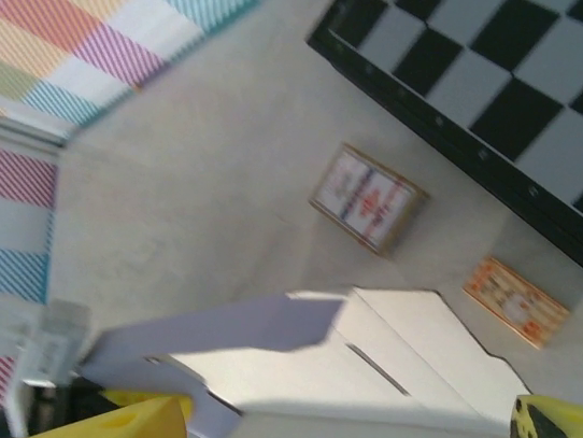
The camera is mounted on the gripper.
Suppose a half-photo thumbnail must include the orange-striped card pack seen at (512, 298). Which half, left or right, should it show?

Right

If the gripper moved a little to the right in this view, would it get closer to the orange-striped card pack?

Yes

